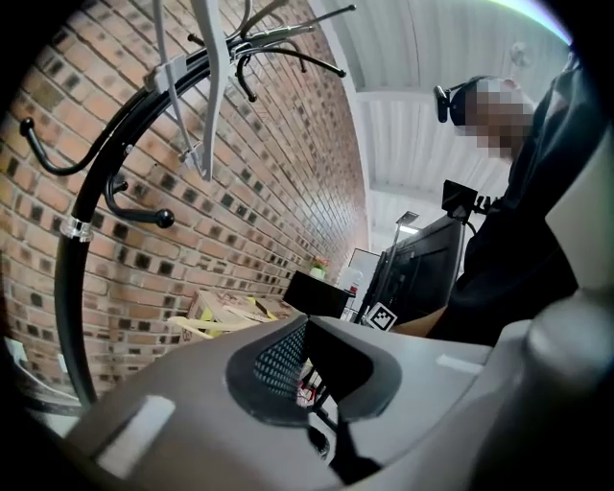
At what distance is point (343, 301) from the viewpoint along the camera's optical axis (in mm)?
828

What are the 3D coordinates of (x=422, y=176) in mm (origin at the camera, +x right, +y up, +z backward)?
(1700, 1014, -1645)

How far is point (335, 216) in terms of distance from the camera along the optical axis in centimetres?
132.2

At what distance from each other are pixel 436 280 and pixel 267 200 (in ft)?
2.84

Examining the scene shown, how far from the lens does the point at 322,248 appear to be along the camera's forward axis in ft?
4.27

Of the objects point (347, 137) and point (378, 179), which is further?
point (378, 179)

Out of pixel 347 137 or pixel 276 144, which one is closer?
pixel 276 144

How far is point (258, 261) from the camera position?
698 mm

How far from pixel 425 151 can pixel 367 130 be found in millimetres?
768

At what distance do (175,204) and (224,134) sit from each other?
281 mm

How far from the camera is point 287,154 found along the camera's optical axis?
2.074 ft

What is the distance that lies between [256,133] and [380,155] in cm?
198.5

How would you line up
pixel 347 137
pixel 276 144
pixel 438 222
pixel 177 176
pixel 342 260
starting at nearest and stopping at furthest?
pixel 177 176 < pixel 276 144 < pixel 438 222 < pixel 347 137 < pixel 342 260

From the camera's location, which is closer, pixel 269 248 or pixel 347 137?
pixel 269 248

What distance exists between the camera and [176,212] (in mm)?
344

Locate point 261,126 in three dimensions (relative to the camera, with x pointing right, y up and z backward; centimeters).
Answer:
(-17.7, 48.4, -46.8)

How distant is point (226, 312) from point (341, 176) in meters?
1.27

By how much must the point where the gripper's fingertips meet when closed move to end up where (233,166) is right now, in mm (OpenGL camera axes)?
(-266, 342, -340)

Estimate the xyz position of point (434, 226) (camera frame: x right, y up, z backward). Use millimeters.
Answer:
(776, 119, -702)

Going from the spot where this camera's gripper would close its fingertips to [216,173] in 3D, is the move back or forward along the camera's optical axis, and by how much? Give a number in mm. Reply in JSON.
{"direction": "forward", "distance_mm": 298}

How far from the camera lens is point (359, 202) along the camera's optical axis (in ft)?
6.19

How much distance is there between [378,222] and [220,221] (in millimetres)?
3730

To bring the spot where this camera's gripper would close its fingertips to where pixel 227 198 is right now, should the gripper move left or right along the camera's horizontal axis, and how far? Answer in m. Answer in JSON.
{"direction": "left", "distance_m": 0.290}

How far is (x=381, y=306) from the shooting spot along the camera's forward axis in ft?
1.15

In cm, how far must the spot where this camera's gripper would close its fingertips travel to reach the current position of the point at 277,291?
85.6

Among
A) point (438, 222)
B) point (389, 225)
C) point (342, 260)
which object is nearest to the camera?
point (438, 222)

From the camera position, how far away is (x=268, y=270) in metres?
0.78
